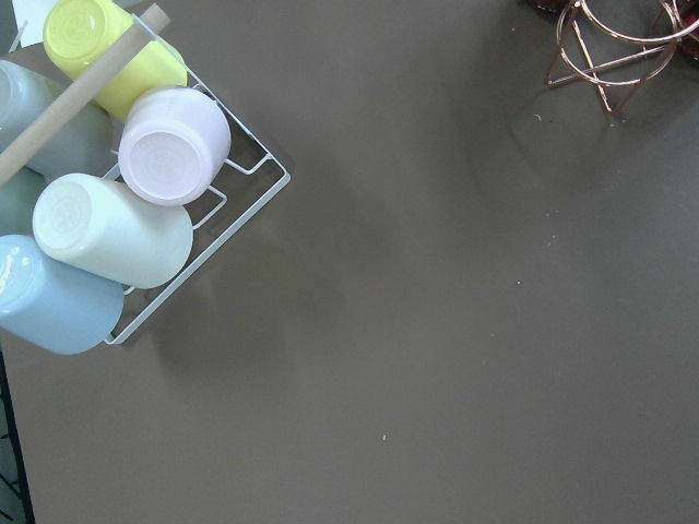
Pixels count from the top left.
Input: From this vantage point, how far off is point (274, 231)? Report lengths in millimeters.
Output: 463 millimeters
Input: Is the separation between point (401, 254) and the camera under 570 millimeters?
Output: Yes
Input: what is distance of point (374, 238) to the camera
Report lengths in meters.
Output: 0.448 meters
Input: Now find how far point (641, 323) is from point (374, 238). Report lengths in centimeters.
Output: 22.7 centimeters
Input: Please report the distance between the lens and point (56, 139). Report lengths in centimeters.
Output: 37.2 centimeters
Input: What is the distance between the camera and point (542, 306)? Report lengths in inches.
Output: 16.5 inches
